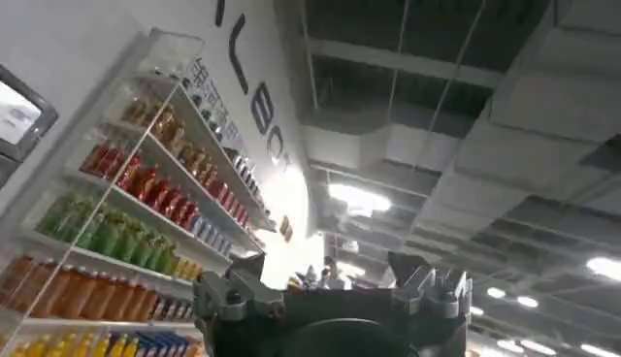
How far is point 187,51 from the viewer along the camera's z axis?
64.68 inches

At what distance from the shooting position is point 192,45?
63.88 inches

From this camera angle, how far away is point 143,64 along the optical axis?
60.60 inches

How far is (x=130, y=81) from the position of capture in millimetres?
1503

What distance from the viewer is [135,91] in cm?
154.2

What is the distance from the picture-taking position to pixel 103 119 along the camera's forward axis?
1.422m

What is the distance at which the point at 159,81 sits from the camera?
4.905 ft
